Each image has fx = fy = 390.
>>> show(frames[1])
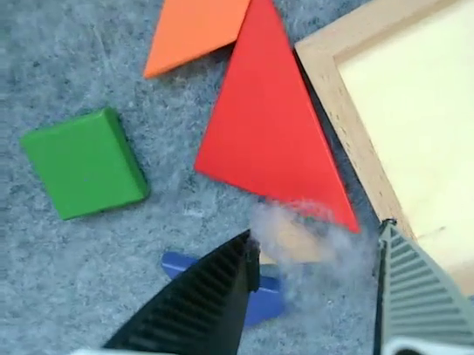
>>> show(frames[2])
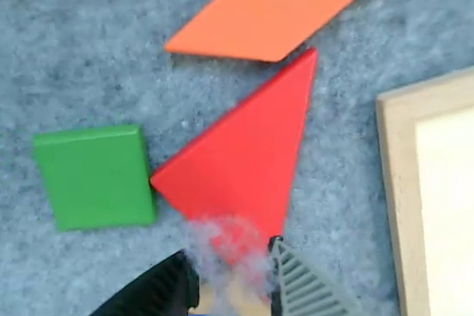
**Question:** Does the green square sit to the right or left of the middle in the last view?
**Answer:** left

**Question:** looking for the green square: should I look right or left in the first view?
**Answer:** left

